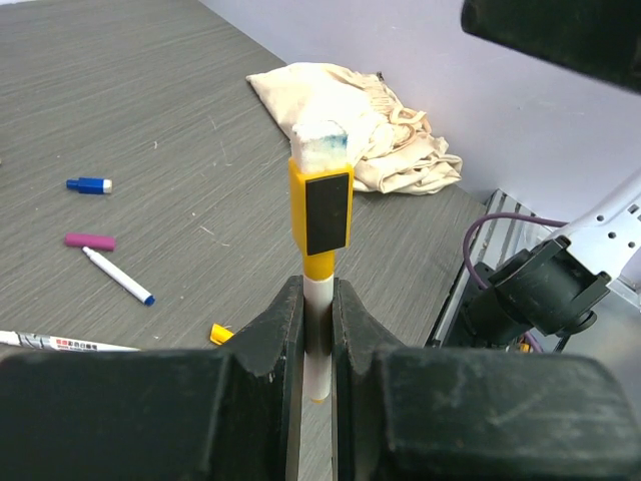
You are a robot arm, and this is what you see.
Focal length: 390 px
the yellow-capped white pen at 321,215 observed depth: 9.5 centimeters
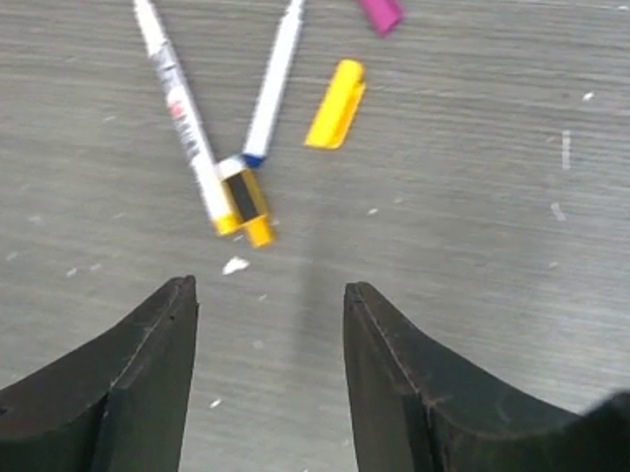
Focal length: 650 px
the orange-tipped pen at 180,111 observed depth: 29.7 centimeters
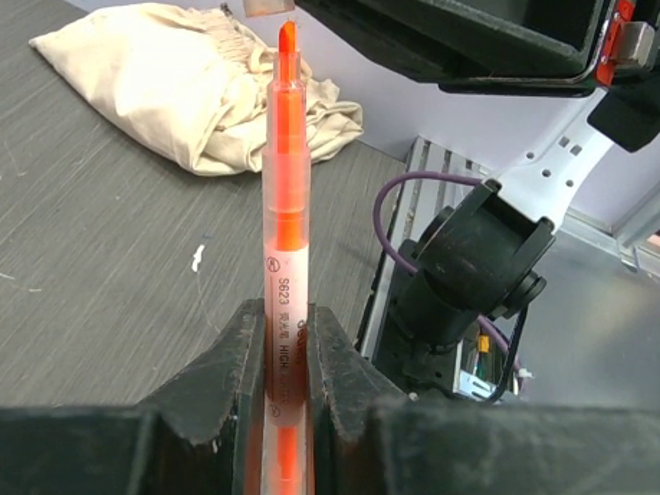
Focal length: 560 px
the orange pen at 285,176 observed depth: 11.3 centimeters
